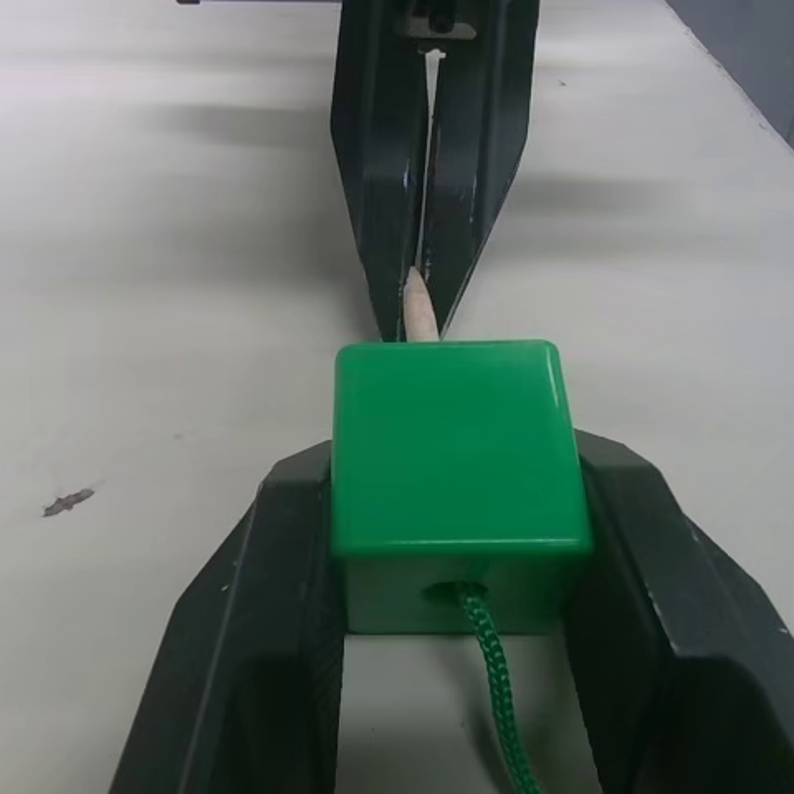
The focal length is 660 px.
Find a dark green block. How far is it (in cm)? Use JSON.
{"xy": [459, 472], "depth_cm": 7.3}
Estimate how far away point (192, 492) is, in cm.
10.0
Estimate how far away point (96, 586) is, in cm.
9.0
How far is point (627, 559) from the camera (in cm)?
6.4
